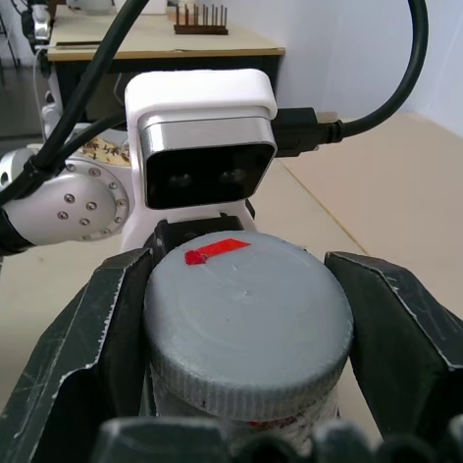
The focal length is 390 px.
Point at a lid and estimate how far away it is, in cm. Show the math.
Position in the image: (245, 306)
Endpoints: (144, 314), (347, 354)
Size in the image = √((347 - 144)² + (354 - 314)²) = 207 px
Physical size ≈ 4.2 cm
Distance = focal length × physical size / size in the image = 390 × 4.2 / 207 = 7.9 cm
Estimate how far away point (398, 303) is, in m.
0.069
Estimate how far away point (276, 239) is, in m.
0.104
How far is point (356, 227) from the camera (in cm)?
47.1
